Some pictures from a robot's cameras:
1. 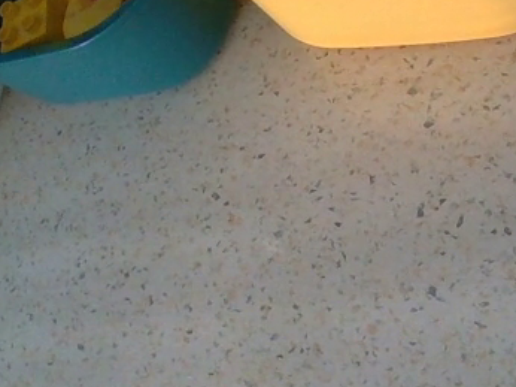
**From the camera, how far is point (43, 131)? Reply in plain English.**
Close to 35 cm.

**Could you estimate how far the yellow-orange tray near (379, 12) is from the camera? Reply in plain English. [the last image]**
About 21 cm.

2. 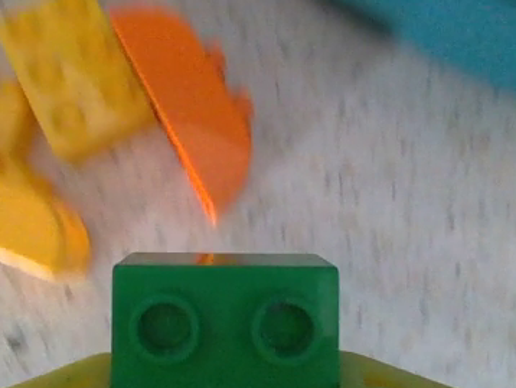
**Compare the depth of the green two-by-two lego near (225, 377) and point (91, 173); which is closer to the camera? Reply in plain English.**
Closer: the green two-by-two lego near (225, 377)

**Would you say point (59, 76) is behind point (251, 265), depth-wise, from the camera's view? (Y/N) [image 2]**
Y.

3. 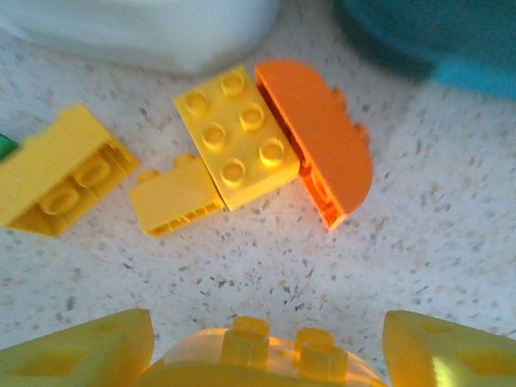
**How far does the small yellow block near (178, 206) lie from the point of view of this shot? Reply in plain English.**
13 cm or so.

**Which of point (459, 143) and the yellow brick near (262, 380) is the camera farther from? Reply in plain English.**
Point (459, 143) is further away.

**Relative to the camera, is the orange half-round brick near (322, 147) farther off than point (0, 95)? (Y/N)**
N.

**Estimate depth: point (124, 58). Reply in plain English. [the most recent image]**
I'd estimate 15 cm.

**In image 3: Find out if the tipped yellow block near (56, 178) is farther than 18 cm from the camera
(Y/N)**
N.

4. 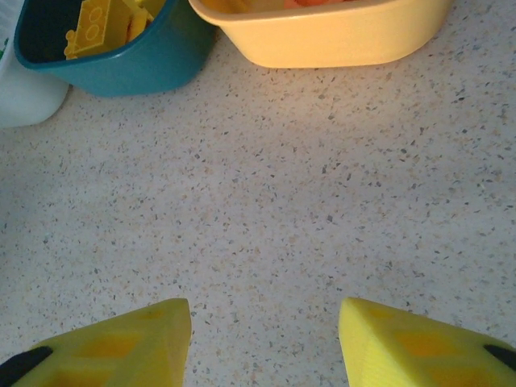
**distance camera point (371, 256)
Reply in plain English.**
The depth is 18 cm.

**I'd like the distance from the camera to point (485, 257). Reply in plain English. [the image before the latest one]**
Approximately 14 cm.

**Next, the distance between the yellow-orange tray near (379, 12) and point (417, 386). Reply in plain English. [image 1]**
I'd say 14 cm.

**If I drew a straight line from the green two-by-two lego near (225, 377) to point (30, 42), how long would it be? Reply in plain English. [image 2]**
I get 13 cm.

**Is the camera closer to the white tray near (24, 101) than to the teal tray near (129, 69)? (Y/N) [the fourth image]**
N.

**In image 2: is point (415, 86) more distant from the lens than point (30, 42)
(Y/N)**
Y.

